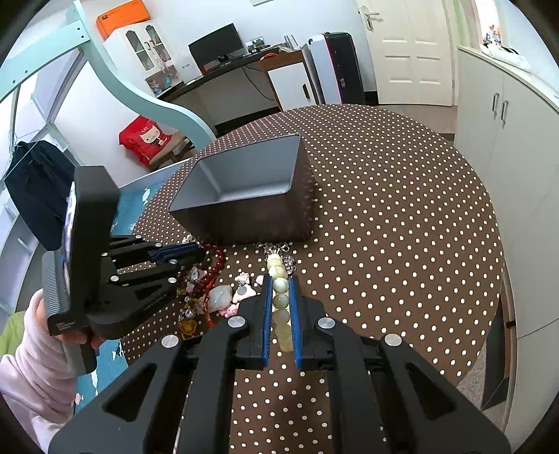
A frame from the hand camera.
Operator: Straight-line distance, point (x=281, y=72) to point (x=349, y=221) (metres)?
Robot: 1.463 m
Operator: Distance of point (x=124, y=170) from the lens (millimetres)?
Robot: 1433 mm
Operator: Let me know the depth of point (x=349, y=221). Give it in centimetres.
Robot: 21.0 cm
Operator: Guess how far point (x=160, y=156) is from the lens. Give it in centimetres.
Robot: 151.2 cm
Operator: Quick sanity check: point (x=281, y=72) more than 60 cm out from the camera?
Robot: Yes
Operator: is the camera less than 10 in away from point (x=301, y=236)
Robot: Yes
